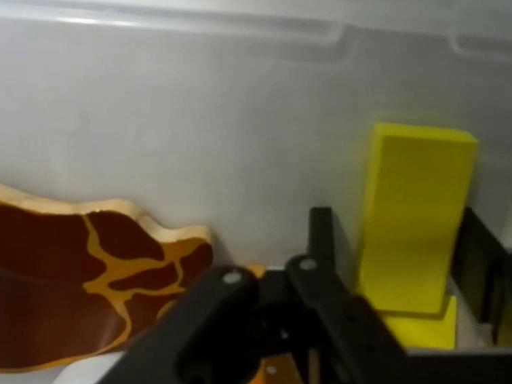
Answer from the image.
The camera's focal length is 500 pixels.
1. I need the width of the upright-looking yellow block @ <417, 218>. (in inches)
1.2
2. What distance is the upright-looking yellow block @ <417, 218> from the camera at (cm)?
15.6
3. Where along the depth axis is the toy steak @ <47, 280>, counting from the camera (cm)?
16.0
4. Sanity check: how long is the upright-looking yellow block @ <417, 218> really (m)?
0.063
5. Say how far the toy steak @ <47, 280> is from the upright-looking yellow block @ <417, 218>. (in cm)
12.0
